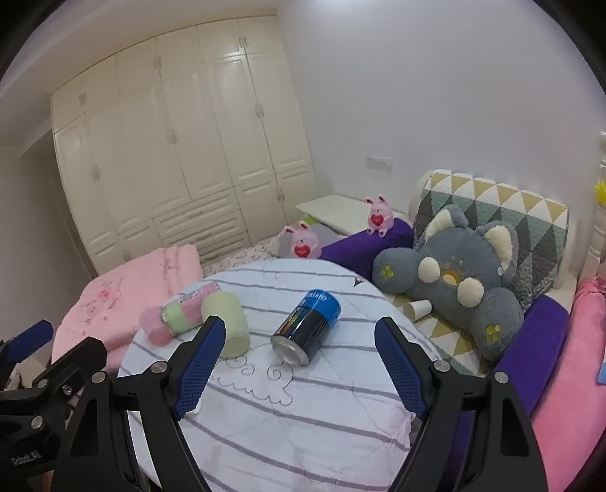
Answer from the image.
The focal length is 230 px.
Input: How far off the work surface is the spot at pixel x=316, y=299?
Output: 5.9 cm.
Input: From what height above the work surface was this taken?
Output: 27.9 cm.
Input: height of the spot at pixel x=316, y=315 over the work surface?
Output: 5.2 cm.
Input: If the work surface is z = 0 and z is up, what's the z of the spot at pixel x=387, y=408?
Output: 0.0 cm.
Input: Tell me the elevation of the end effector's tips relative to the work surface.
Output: 18.7 cm.
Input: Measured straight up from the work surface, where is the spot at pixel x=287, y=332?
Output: 5.7 cm.
